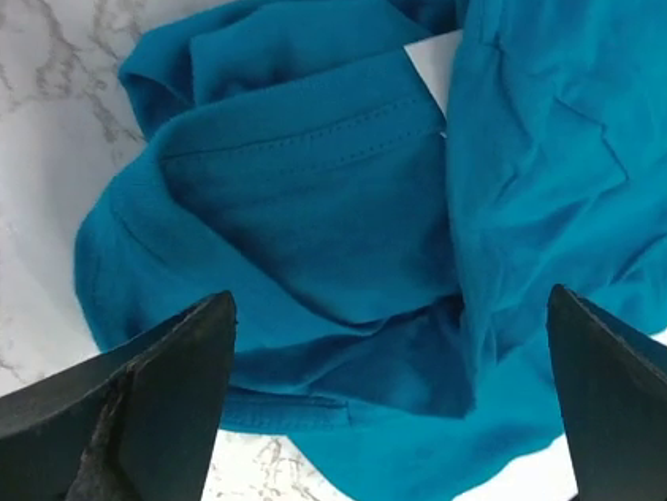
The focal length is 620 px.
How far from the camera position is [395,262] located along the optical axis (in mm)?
170

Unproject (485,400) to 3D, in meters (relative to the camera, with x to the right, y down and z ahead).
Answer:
(0.057, 0.056, 0.228)

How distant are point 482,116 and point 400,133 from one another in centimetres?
2.0

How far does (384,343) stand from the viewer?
191mm

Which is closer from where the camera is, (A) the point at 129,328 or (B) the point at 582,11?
(B) the point at 582,11

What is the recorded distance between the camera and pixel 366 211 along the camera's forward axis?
0.161 metres

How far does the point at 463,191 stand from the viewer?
0.147m

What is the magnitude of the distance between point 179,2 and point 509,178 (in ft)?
0.334

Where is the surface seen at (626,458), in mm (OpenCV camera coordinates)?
(47, 34, 97)

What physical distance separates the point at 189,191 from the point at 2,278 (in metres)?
0.067

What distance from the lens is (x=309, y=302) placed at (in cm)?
17.4

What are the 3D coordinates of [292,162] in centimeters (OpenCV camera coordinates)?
(-1.0, -2.1, 15.1)

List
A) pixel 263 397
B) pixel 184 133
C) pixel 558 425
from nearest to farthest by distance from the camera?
pixel 184 133, pixel 263 397, pixel 558 425

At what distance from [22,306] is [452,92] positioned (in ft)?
0.432

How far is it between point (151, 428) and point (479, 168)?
0.091 meters

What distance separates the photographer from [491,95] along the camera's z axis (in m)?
0.145

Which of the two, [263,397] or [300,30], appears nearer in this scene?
[300,30]

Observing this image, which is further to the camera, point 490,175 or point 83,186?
point 83,186

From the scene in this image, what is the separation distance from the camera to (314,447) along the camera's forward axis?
0.219 meters

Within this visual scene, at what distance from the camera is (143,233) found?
0.495 ft

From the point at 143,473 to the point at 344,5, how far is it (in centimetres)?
11.3

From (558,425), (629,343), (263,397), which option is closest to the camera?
(629,343)

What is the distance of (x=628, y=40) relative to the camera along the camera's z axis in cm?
16.0
